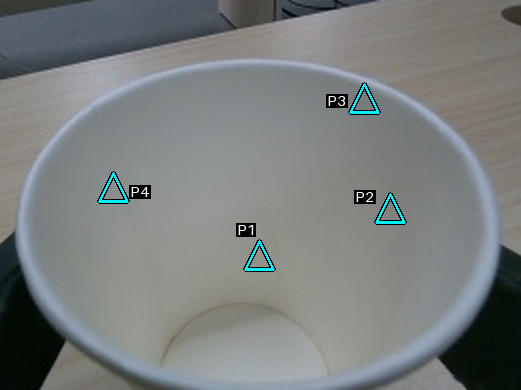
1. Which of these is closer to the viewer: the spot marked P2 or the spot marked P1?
spot marked P2
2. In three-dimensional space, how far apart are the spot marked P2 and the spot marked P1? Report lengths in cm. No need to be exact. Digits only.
5
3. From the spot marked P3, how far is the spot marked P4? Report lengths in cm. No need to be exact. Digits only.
6
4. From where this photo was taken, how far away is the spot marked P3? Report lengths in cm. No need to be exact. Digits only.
9
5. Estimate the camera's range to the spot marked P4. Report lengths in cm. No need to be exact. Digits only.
9
